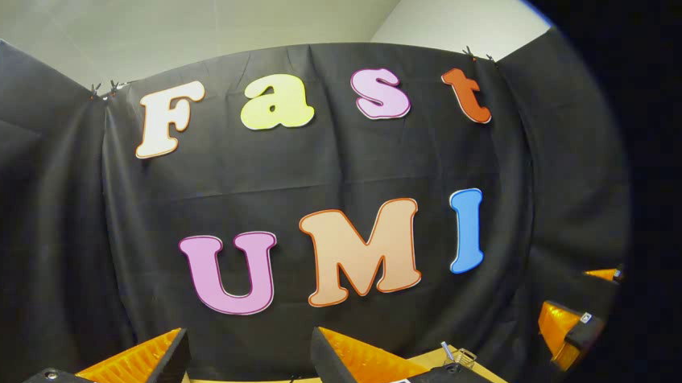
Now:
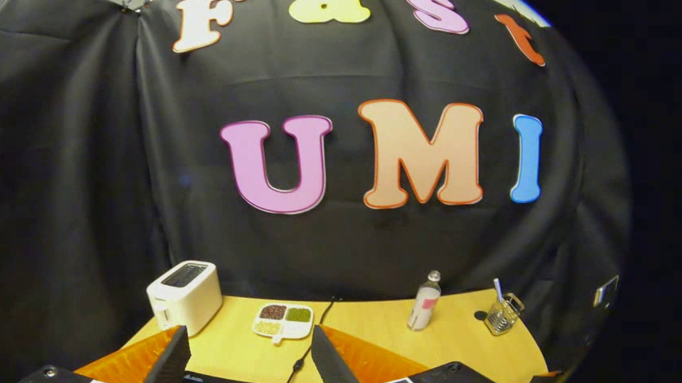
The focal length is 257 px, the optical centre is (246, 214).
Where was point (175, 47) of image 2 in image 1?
[138, 153]
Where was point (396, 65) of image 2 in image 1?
[335, 170]
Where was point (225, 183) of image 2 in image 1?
[186, 286]
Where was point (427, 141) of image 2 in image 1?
[363, 242]
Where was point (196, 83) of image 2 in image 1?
[156, 192]
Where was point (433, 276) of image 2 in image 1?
hidden
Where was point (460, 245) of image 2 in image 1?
[406, 322]
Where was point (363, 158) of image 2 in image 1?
[305, 266]
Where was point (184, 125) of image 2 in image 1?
[146, 232]
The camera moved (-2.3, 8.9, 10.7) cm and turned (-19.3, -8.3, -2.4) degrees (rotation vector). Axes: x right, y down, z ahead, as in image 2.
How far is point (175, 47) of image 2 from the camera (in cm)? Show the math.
Match in image 1: (138, 153)
Lens distortion: too large to triangulate
Depth by eye ≈ 71.1 cm
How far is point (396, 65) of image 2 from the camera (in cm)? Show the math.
Match in image 1: (335, 170)
Lens distortion: too large to triangulate
Depth by eye ≈ 47.9 cm
